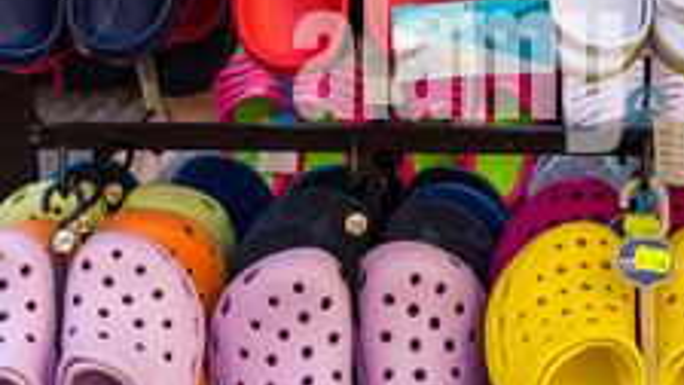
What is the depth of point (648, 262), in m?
1.695
